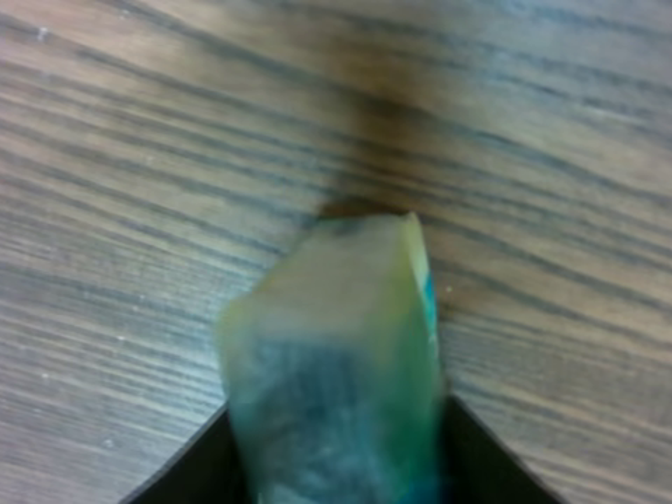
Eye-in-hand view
Which is further into the scene, pixel (195, 87) or pixel (527, 441)? Answer: pixel (527, 441)
Distance of pixel (611, 77) from the lens (inches)? Number only. Answer: 3.6
How far back from pixel (389, 69) is pixel (461, 364) along the optical axis (inches)? Number only. Answer: 0.9
How far into the scene is pixel (515, 158), counting from the camera (inches)? Number only. Answer: 3.9
Find the depth of pixel (508, 296). Give it in inches. Number only. Answer: 4.3
